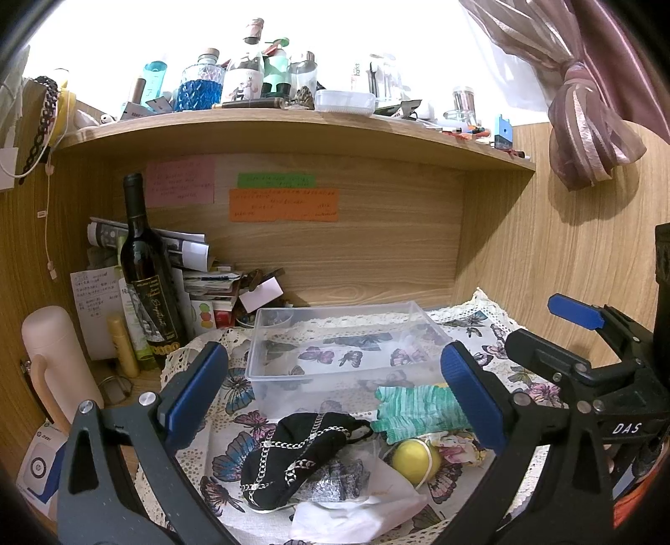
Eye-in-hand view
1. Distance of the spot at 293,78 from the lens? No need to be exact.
12in from the camera.
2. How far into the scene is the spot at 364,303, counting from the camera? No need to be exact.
It's about 22in away.
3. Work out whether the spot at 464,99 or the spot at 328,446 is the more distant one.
The spot at 464,99 is more distant.
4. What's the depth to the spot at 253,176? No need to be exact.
Close to 17in.
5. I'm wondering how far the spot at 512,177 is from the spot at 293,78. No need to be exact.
About 17in apart.
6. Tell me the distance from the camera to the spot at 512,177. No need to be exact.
Depth: 16in.
